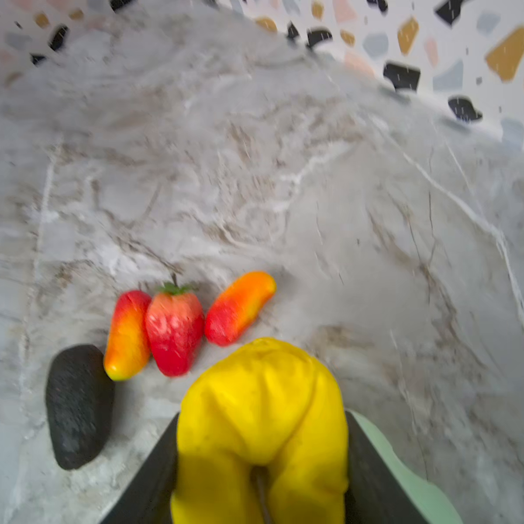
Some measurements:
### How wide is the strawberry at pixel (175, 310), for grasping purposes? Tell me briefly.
Roughly 5.0 cm.

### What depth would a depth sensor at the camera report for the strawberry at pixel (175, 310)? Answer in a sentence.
Its depth is about 26.5 cm.

